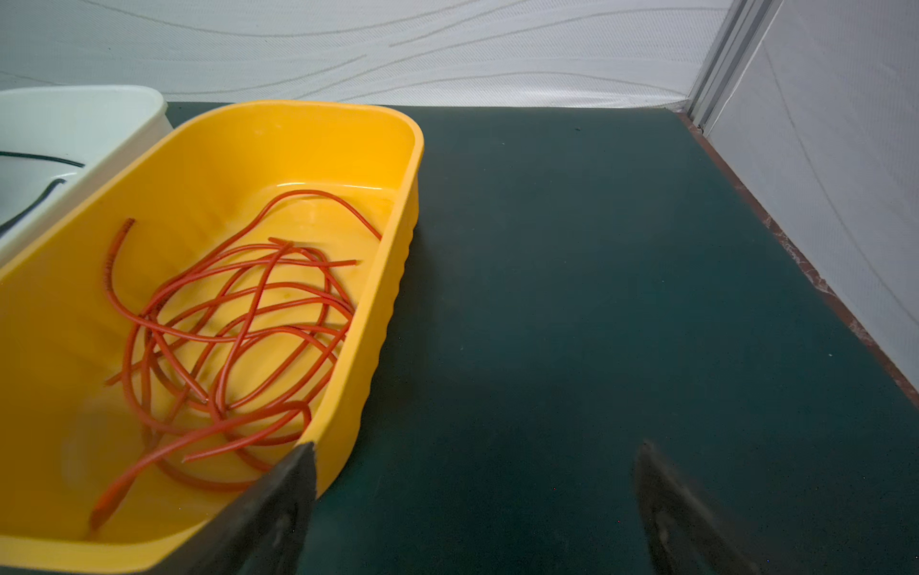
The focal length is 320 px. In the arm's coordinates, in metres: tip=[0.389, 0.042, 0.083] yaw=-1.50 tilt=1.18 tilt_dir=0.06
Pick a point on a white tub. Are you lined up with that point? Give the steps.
White tub: pixel (97, 126)
Where the gripper would land if lowered straight down: (468, 503)
Error right in the picture ≈ -0.299 m
Error up in the picture ≈ 0.231 m
Picture right, in the arm's axes = (cos(yaw), sin(yaw)) = (cos(-1.50), sin(-1.50)) = (0.071, -0.997)
Picture up, in the arm's axes = (-sin(yaw), cos(yaw)) = (0.997, 0.071)
Move = error right × picture right + error up × picture up = -0.299 × (0.071, -0.997) + 0.231 × (0.997, 0.071) = (0.209, 0.315) m
Goal = tip + move = (0.389, 0.042) + (0.209, 0.315) = (0.598, 0.357) m
Distance to move = √(0.209² + 0.315²) = 0.378 m
Lined up (within 0.02 m)? 0.378 ≥ 0.02, so no
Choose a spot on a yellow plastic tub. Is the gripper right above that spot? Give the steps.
Yellow plastic tub: pixel (253, 150)
Where the gripper would land if lowered straight down: (468, 503)
Error right in the picture ≈ -0.168 m
Error up in the picture ≈ 0.208 m
Picture right, in the arm's axes = (cos(yaw), sin(yaw)) = (cos(-1.50), sin(-1.50)) = (0.071, -0.997)
Picture up, in the arm's axes = (-sin(yaw), cos(yaw)) = (0.997, 0.071)
Move = error right × picture right + error up × picture up = -0.168 × (0.071, -0.997) + 0.208 × (0.997, 0.071) = (0.195, 0.182) m
Goal = tip + move = (0.389, 0.042) + (0.195, 0.182) = (0.584, 0.224) m
Distance to move = √(0.195² + 0.182²) = 0.267 m
Lined up (within 0.02 m)? 0.267 ≥ 0.02, so no
